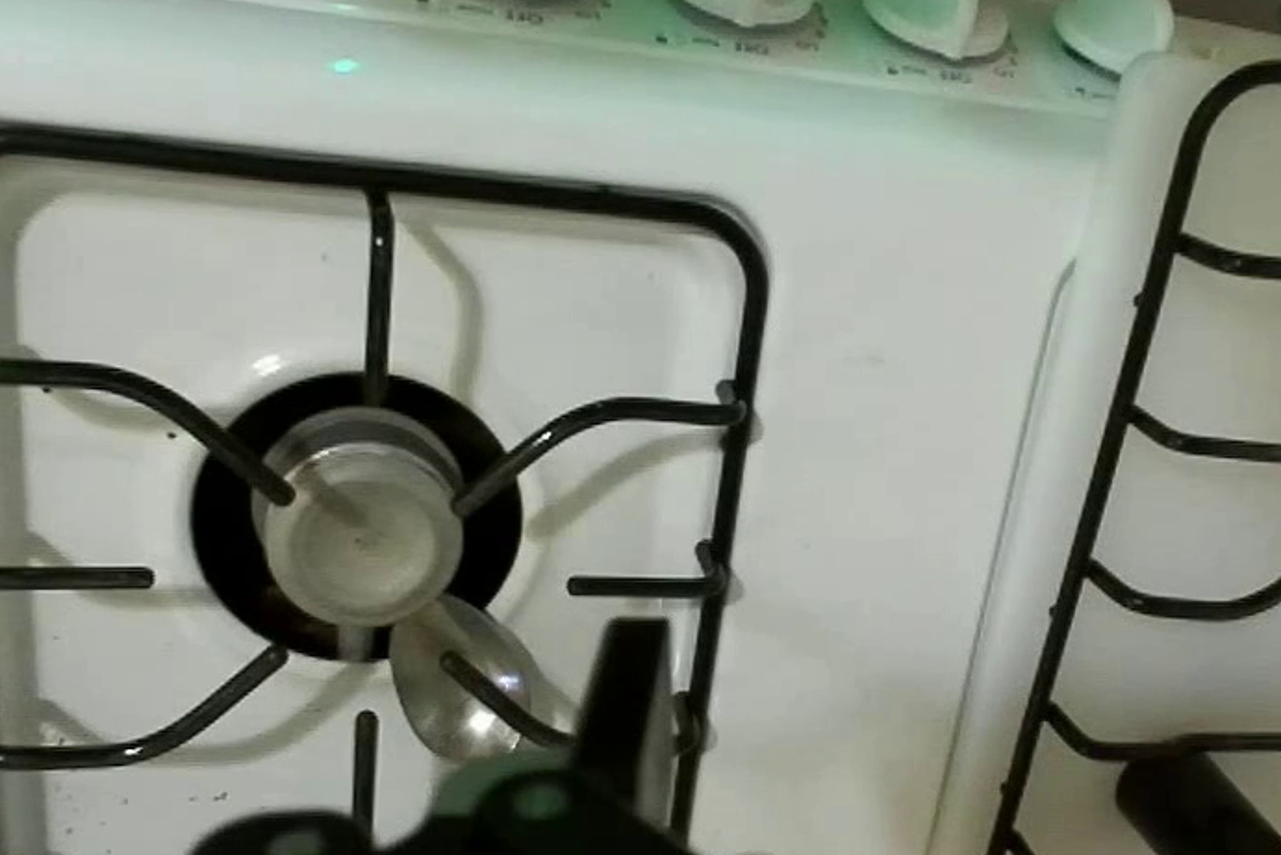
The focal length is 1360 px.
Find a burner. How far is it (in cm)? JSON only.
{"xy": [308, 414], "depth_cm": 41.4}
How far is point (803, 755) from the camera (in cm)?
49.5
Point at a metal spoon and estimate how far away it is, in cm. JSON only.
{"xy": [456, 650], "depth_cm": 43.7}
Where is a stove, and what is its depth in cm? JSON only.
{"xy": [490, 251], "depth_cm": 40.8}
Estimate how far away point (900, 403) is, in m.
0.447
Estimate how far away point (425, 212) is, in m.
0.397
